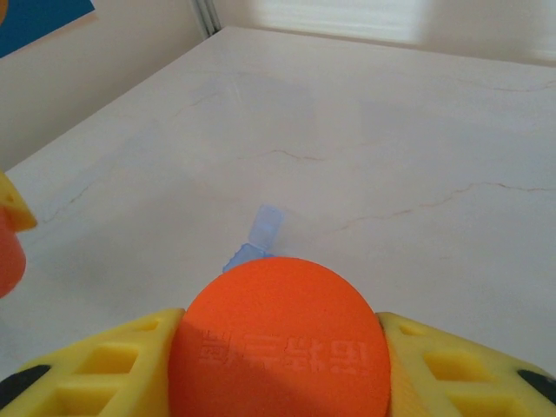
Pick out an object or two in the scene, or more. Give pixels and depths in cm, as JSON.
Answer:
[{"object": "cap", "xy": [280, 347], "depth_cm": 7.5}]

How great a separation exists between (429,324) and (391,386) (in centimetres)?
22.8

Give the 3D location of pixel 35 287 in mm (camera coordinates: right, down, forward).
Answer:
(-277, 91, 388)

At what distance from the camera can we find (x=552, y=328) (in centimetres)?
24.8

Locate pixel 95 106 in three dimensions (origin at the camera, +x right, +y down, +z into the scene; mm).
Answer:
(-380, -215, 714)

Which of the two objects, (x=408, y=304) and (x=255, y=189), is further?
(x=255, y=189)

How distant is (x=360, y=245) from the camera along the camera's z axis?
330 millimetres

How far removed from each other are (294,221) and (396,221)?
10.4 cm

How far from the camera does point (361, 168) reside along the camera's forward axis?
1.301ft

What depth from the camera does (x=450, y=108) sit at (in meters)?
0.431

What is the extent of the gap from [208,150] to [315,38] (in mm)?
336

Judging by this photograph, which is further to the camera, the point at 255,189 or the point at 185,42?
the point at 185,42

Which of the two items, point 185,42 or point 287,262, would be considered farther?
point 185,42

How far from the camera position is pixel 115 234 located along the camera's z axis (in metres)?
0.415

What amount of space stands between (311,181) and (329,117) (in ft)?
0.403

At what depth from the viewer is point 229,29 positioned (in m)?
0.774

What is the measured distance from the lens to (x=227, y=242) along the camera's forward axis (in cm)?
36.9

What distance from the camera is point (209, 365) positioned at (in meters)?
0.074
